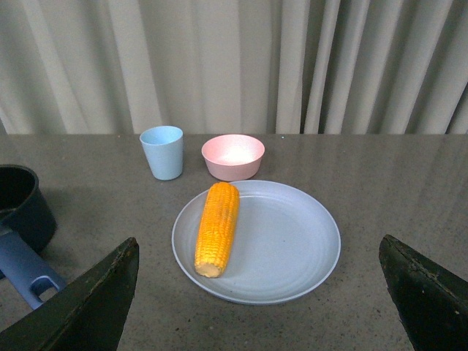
> If something were placed exactly halfway between the corn and the pot handle, would it appear to the left of the corn?
yes
> Of the left or right border of the picture, which does the pot handle sit away from?
right
